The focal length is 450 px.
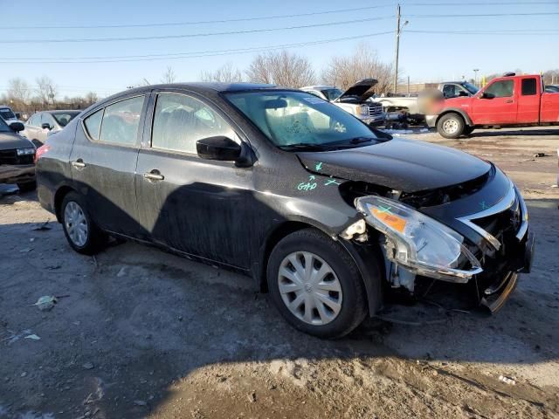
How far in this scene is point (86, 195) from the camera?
4.58 m

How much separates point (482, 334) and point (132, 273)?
3.12 m

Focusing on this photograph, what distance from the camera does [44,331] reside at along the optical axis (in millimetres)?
3359

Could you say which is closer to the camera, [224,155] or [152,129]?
[224,155]

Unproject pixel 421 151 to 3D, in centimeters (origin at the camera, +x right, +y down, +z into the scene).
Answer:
(108, -44, 338)

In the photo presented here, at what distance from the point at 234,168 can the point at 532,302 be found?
8.23 ft

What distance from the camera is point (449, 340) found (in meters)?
3.01

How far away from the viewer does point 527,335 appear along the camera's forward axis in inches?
118

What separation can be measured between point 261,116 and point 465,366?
7.43 ft

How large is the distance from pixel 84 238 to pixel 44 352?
6.30 ft

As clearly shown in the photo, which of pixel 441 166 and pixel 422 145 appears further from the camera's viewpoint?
pixel 422 145

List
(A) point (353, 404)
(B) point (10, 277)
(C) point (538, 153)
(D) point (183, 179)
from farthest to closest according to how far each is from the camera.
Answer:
(C) point (538, 153) → (B) point (10, 277) → (D) point (183, 179) → (A) point (353, 404)

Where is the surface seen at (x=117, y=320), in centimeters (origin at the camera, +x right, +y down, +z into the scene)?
(-126, 87, 347)

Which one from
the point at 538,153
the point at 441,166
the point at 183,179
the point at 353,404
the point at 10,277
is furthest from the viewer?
the point at 538,153

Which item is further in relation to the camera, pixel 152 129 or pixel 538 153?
pixel 538 153

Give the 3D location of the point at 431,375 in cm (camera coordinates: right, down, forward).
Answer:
(91, 99, 264)

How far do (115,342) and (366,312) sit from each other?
1.77 meters

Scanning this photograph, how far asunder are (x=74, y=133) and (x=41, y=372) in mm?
2791

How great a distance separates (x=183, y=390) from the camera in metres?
2.62

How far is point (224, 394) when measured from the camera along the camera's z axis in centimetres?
257

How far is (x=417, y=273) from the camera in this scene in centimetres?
252

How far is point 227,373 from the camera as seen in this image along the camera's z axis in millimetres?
2764

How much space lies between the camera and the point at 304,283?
9.75ft
